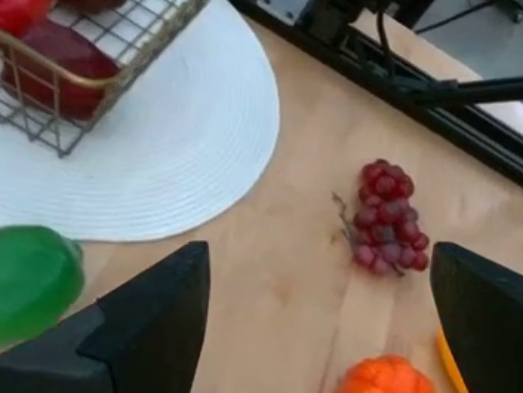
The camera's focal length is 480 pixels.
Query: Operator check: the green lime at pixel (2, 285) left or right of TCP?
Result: Left.
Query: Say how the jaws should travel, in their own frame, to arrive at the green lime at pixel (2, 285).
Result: 0.160 m left / 0.086 m down / 0.129 m forward.
